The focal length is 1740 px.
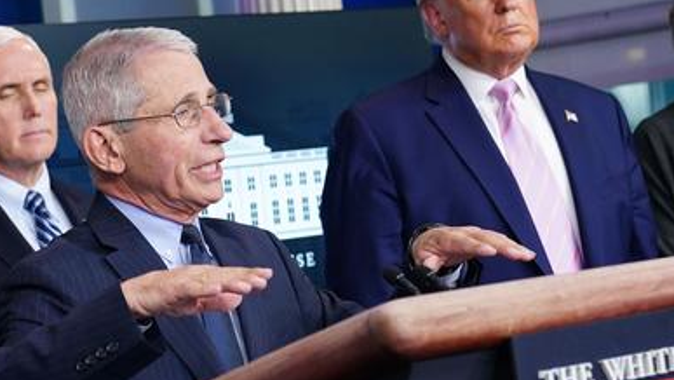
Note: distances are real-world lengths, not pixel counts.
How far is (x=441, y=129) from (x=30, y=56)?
3.31 feet

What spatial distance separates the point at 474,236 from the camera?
184 centimetres

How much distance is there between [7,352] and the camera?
5.79ft

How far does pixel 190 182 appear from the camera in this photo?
1.98m

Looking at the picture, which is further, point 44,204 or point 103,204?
point 44,204

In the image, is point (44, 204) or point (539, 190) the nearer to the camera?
point (539, 190)

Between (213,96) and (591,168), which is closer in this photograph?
(213,96)

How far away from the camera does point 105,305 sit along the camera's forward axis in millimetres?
1672

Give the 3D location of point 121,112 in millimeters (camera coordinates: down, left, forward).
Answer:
(-90, 251, 2031)

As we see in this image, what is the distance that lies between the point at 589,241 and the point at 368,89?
231 cm

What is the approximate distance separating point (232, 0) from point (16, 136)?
2.56m

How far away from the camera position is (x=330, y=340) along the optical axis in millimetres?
1292

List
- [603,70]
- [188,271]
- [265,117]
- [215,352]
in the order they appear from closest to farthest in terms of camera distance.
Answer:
[188,271] < [215,352] < [265,117] < [603,70]

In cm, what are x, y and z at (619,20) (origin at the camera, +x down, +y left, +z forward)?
(-82, -137, 842)

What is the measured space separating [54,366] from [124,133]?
397 mm

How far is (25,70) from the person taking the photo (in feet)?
10.9

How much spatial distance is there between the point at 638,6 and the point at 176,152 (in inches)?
261

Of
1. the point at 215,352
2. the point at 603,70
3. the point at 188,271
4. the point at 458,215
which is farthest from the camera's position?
the point at 603,70

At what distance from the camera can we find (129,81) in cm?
204

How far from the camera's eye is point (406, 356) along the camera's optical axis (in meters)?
1.23

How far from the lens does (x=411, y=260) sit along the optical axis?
191cm

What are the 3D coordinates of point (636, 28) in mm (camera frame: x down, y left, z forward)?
(-781, -1451, 8413)

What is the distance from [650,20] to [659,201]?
5312 millimetres
